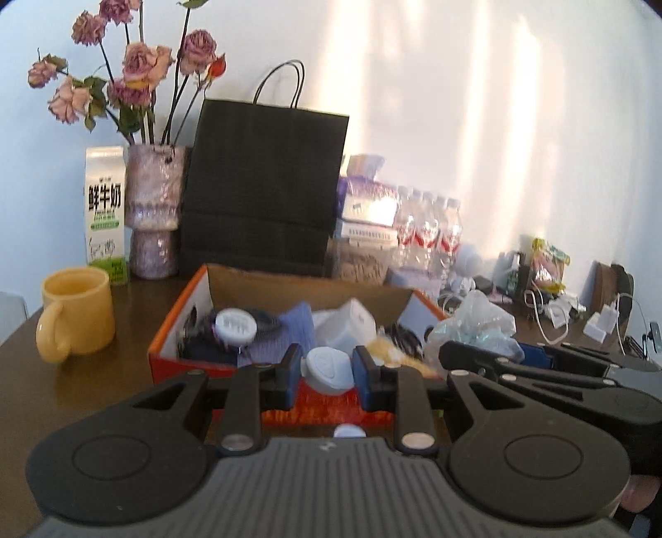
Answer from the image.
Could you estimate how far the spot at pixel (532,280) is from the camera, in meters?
0.737 m
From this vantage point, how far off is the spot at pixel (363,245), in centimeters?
52.7 cm
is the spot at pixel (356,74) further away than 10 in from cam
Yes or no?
yes
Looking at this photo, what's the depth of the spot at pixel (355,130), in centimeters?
58.5 cm
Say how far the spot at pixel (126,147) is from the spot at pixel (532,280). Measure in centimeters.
105.1 cm
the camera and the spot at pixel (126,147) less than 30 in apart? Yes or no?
yes
